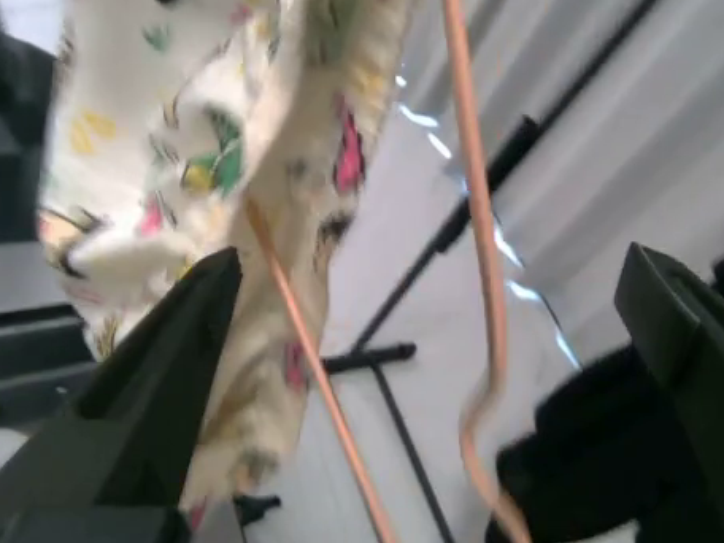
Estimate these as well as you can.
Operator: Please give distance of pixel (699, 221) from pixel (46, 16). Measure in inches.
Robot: About 73.7 inches
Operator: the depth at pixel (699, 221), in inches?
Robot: About 46.6 inches
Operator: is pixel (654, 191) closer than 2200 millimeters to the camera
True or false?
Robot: True
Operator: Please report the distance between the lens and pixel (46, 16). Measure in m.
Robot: About 1.532 meters
